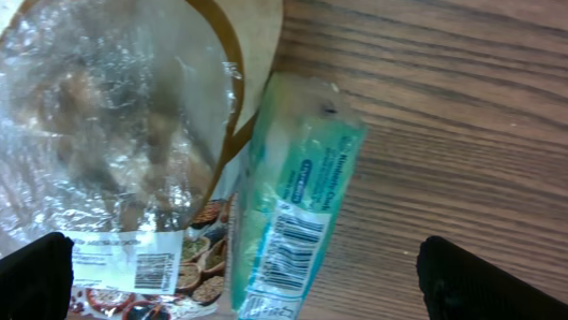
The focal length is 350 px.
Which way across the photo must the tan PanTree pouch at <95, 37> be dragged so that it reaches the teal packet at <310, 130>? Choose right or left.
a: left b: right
b
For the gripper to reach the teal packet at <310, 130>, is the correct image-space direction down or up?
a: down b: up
b
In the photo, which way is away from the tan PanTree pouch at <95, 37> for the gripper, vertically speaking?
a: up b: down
b
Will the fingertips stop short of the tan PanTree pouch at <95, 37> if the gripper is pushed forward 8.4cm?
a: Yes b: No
b
